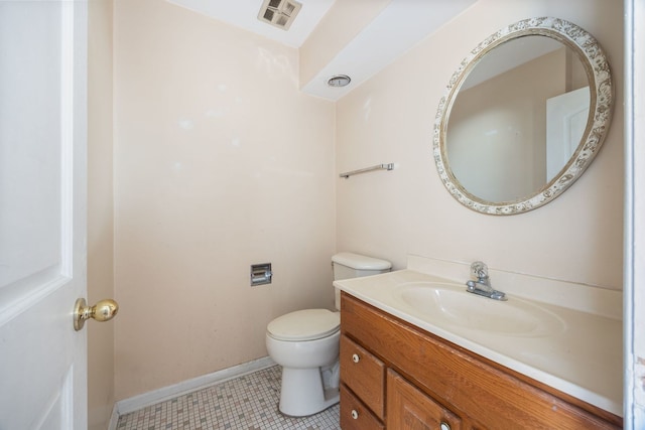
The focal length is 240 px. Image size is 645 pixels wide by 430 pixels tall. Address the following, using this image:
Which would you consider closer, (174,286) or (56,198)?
(56,198)

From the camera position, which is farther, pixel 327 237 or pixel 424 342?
pixel 327 237

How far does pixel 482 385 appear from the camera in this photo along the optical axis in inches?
23.9

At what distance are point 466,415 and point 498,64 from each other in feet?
4.18

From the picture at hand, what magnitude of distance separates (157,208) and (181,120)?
1.84 ft

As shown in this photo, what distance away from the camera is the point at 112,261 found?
1.29m

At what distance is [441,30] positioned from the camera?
47.6 inches

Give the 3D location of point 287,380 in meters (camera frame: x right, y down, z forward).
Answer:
(-0.20, 0.94, 1.36)

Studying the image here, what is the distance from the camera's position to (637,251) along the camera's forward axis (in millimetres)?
366

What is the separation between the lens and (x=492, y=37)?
1.01 meters

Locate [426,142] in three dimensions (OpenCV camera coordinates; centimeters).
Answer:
(56, -39, 129)

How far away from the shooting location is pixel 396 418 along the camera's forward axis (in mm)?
831

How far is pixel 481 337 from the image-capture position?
654 mm

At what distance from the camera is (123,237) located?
52.7 inches

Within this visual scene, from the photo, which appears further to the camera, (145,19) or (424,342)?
(145,19)

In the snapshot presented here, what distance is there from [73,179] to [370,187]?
4.82 ft

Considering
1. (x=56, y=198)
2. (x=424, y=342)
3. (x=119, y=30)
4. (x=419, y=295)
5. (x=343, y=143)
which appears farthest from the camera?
(x=343, y=143)

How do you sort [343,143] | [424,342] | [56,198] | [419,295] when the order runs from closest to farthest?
[56,198], [424,342], [419,295], [343,143]

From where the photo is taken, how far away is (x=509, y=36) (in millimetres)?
962

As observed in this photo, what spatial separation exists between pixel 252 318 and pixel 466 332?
1.42 meters

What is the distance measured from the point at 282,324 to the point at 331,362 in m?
0.34

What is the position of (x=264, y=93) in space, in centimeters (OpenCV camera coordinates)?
(-42, -89, 175)

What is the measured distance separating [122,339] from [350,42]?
208 cm
